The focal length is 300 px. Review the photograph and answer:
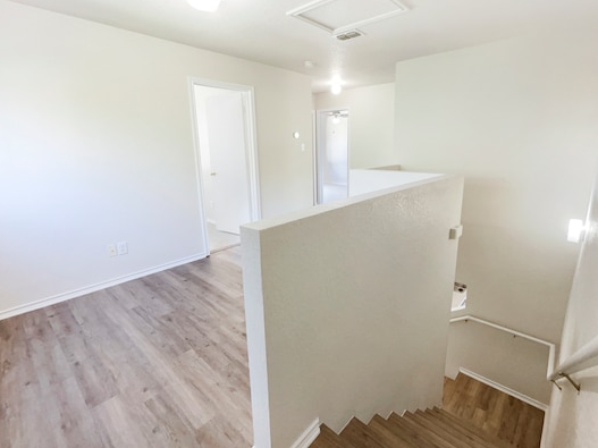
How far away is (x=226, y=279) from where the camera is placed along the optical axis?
10.6 feet

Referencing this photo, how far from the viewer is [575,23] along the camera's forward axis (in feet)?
7.85

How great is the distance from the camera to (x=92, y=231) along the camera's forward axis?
116 inches

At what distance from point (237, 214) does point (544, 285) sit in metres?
3.82

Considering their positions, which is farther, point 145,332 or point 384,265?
point 145,332

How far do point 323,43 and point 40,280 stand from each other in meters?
3.42

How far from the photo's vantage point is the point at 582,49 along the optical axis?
8.13ft

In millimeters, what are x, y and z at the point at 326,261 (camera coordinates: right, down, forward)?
(120, 156, 1284)

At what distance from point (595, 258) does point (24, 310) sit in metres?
4.03

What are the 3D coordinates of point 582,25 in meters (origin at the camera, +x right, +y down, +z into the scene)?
(2.50, -1.74, 2.41)

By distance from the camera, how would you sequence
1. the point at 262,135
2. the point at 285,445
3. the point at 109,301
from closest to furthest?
the point at 285,445 < the point at 109,301 < the point at 262,135

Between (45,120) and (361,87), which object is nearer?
(45,120)

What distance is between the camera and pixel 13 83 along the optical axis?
94.3 inches

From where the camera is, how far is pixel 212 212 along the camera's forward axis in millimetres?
5485

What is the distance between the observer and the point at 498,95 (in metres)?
2.99

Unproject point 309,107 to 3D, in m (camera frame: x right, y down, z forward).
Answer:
(0.18, -1.84, 4.66)

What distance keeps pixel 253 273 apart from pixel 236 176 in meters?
3.55

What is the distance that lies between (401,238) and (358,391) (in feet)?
2.94

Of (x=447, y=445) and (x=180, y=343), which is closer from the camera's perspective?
(x=447, y=445)

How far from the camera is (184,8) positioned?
2.32 meters

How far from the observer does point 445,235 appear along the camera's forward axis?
2.38 meters

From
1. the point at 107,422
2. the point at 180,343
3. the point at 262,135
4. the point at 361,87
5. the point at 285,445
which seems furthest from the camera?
the point at 361,87

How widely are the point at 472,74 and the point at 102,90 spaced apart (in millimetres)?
3698
